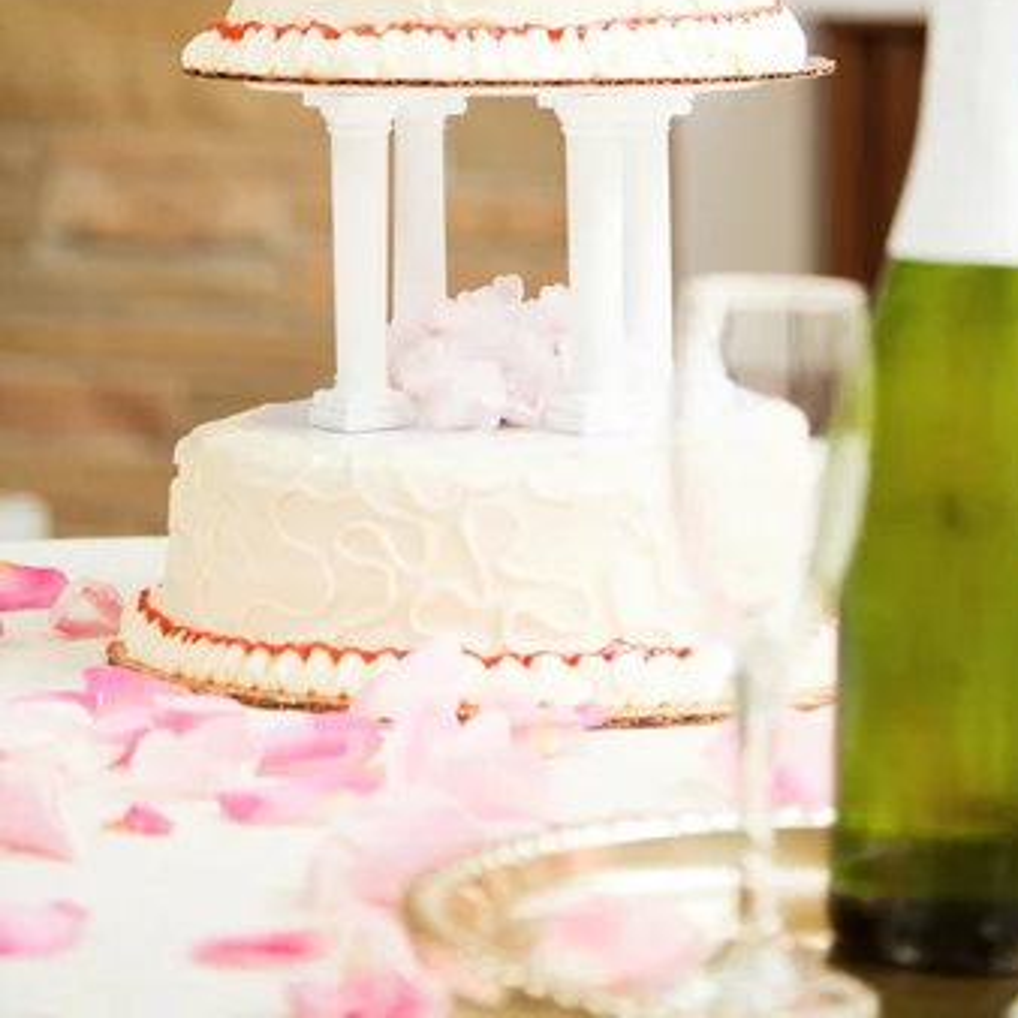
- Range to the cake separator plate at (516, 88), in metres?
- Approximately 1.670 metres.
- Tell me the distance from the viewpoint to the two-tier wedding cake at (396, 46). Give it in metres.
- Approximately 1.687 metres.
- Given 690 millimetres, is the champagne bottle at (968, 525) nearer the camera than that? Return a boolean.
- False
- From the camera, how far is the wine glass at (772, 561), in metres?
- The depth is 1.238 metres.
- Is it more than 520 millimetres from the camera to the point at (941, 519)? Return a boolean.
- True
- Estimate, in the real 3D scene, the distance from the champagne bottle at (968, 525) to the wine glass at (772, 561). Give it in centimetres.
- Estimated: 8.0 centimetres.
